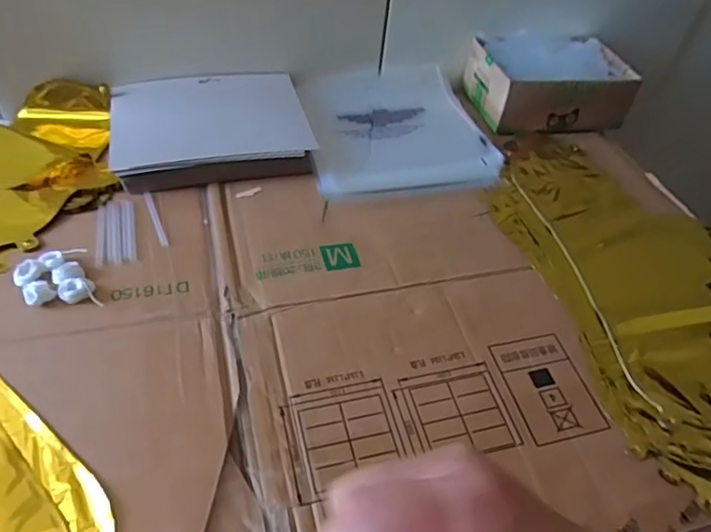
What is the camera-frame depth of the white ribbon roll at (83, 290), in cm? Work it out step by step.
Opposite edges: (58, 298), (99, 300)
Real size parallel to the image plane ≈ 3.4 cm
Size in pixels = √((99 - 58)² + (300 - 298)²) = 41 px
Focal length ≈ 550 px
Distance = focal length · real size / size in pixels = 550 · 3.4 / 41 = 45.6 cm
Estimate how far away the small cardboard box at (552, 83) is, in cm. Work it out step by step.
Opposite edges: (462, 85), (641, 78)
Real size parallel to the image plane ≈ 22.8 cm
Size in pixels = √((641 - 462)² + (85 - 78)²) = 179 px
Distance = focal length · real size / size in pixels = 550 · 22.8 / 179 = 70.1 cm
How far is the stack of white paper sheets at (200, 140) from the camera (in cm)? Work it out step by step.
Opposite edges: (109, 146), (309, 123)
Real size parallel to the image plane ≈ 22.7 cm
Size in pixels = √((309 - 109)² + (146 - 123)²) = 201 px
Distance = focal length · real size / size in pixels = 550 · 22.7 / 201 = 62.1 cm
